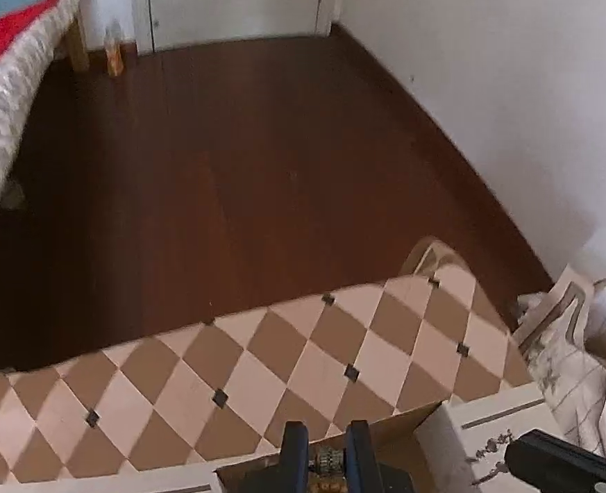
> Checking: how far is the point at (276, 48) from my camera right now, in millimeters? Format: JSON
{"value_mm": 1861}
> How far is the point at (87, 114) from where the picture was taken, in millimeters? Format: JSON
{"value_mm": 1435}
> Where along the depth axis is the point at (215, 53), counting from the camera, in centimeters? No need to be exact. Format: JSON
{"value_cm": 180}
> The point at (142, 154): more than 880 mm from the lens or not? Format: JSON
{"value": true}
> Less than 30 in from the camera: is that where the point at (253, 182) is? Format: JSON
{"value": false}
